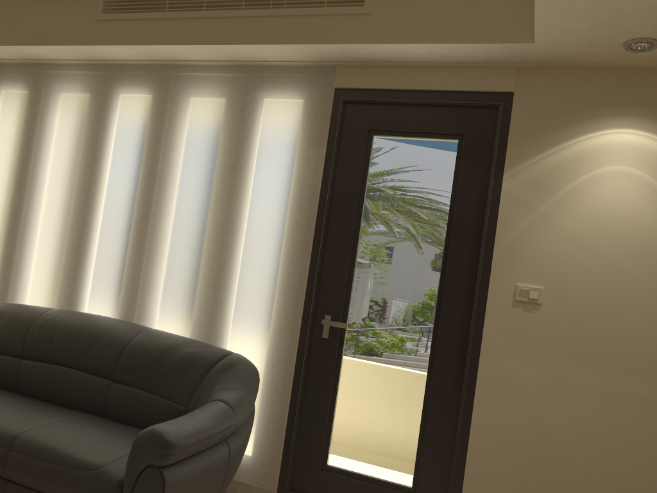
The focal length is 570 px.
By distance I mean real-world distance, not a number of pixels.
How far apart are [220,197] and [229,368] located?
1.07 metres

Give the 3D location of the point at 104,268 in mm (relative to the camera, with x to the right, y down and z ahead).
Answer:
(-1488, 143, 3777)

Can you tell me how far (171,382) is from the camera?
9.99 ft

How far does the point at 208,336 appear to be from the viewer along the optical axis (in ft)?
11.4

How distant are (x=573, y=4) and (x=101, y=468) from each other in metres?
2.76

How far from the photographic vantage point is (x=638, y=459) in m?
2.66

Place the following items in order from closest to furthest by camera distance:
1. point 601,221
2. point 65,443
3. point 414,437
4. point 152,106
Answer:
point 65,443 → point 601,221 → point 414,437 → point 152,106

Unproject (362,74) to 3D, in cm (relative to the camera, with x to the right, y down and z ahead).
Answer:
(19, -99, 328)

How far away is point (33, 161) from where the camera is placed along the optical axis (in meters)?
4.07

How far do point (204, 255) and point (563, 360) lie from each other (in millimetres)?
2120

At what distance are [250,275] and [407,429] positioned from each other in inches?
49.5

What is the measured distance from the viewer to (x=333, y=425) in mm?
3229

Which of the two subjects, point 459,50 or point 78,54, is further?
point 78,54

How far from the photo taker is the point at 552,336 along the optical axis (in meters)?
2.83

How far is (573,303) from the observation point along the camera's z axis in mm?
2813

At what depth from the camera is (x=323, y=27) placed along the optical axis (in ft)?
10.1

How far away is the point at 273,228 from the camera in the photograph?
11.1ft

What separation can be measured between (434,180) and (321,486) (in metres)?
1.82

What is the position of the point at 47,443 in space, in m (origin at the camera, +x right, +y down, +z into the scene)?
(-1.27, 0.89, 2.57)

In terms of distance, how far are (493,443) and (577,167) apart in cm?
146

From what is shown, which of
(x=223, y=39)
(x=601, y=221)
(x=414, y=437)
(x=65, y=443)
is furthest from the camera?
(x=223, y=39)

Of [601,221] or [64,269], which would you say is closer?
[601,221]

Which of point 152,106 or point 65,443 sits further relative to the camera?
point 152,106
